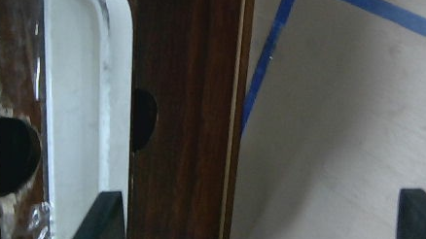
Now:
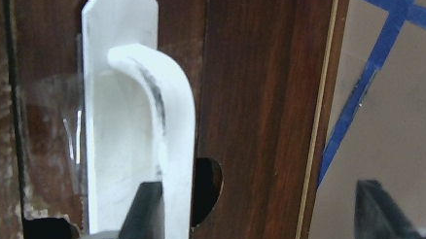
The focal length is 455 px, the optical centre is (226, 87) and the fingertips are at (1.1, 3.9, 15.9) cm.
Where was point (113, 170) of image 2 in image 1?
[66, 82]
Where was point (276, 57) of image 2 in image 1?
[199, 11]
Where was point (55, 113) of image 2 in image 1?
[21, 25]
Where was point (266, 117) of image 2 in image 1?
[193, 62]
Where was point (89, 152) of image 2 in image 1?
[47, 62]
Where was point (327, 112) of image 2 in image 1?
[245, 65]
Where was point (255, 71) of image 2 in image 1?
[181, 19]
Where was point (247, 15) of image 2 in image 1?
out of view
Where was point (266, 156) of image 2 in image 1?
[194, 99]
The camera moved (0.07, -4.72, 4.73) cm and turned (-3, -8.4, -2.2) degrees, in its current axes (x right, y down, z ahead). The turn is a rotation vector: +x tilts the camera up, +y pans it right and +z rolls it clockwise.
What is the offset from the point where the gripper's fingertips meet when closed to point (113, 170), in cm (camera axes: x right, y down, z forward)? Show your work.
In image 1: (66, 82)
Lens distortion: small
With the camera's turn undone = (66, 82) rotated by (3, 8.4, 2.2) degrees = (138, 54)
Parallax in y = 54 - 170 = -116 px
Pixels from centre = 54 - 87 = -33 px
Depth = (focal length × move down - pixels from centre × move ahead) / parallax = (455 × (-4.72) - (-33) × 4.73) / (-116) = (-2147.6 - (-156.09)) / (-116) = -1991.51 / (-116) = 17.2 cm
Right of the camera = (x - centre x) × depth / focal length = (113 - 226) × 17.2 / 455 = -4.3 cm
Down from the camera = (y - centre y) × depth / focal length = (170 - 87) × 17.2 / 455 = 3.1 cm
Offset = (right, down, depth) - fingertips = (-4.3, 3.1, 17.2) - (1.1, 3.9, 15.9) = (-5.4, -0.8, 1.3) cm
Would closing now pinch that exact spot? no
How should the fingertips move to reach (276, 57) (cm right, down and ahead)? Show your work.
In image 1: (199, 11)
Lens distortion: small
With the camera's turn undone = (199, 11) rotated by (3, 8.4, 2.2) degrees = (269, -14)
Parallax in y = -14 - 57 = -71 px
Pixels from centre = -14 - 87 = -101 px
Depth = (focal length × move down - pixels from centre × move ahead) / parallax = (455 × (-4.72) - (-101) × 4.73) / (-71) = (-2147.6 - (-477.73)) / (-71) = -1669.87 / (-71) = 23.5 cm
Right of the camera = (x - centre x) × depth / focal length = (276 - 226) × 23.5 / 455 = 2.6 cm
Down from the camera = (y - centre y) × depth / focal length = (57 - 87) × 23.5 / 455 = -1.5 cm
Offset = (right, down, depth) - fingertips = (2.6, -1.5, 23.5) - (1.1, 3.9, 15.9) = (1.5, -5.4, 7.6) cm
Would closing now pinch that exact spot? no
